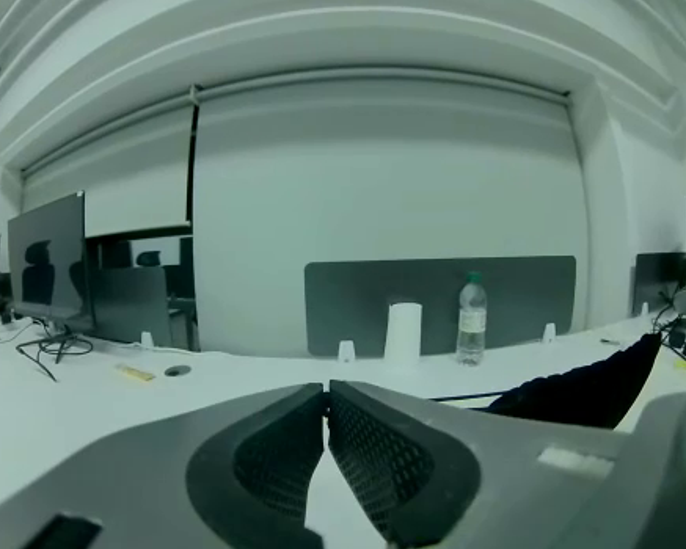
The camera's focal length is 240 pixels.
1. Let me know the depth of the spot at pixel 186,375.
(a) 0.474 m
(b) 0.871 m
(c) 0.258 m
(a)
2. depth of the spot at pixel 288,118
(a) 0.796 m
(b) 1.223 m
(a)
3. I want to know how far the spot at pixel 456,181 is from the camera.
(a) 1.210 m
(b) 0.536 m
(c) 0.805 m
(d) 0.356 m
(c)
